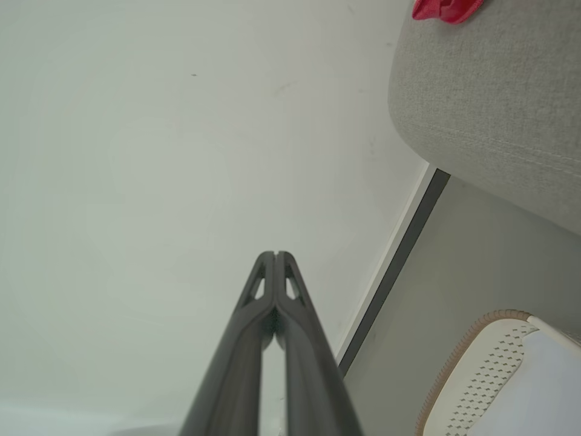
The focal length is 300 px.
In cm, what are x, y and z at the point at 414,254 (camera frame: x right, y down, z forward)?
(32.4, 9.5, 77.9)

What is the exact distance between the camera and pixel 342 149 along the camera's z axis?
25.95 inches

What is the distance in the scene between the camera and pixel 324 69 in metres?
0.596

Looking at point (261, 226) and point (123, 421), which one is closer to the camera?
point (261, 226)

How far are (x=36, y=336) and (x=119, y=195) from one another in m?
0.490

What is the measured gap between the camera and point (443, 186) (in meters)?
0.722

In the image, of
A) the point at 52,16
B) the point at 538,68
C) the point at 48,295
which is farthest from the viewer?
the point at 48,295

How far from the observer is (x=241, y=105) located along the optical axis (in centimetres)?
59.7

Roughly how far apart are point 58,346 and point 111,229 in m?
0.411

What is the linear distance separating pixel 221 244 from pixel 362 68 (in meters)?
0.481

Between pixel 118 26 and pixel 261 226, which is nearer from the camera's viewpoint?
pixel 118 26

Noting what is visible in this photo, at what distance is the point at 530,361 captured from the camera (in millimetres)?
387

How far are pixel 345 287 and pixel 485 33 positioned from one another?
66.0cm

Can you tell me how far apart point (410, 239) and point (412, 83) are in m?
0.510

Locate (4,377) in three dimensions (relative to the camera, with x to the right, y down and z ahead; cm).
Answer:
(-83.1, 46.0, 75.2)

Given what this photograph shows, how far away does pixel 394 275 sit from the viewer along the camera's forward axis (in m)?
0.798

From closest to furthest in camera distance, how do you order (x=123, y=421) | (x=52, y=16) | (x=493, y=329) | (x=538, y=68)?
(x=538, y=68) → (x=493, y=329) → (x=52, y=16) → (x=123, y=421)

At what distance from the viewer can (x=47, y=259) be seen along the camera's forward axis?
0.655m

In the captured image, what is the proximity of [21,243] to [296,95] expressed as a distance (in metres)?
0.696

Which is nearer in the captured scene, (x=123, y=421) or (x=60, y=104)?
(x=60, y=104)

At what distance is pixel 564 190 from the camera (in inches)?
7.34

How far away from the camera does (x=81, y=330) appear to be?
73.7 cm

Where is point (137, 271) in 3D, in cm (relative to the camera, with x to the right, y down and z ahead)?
(-37.6, 13.1, 69.8)
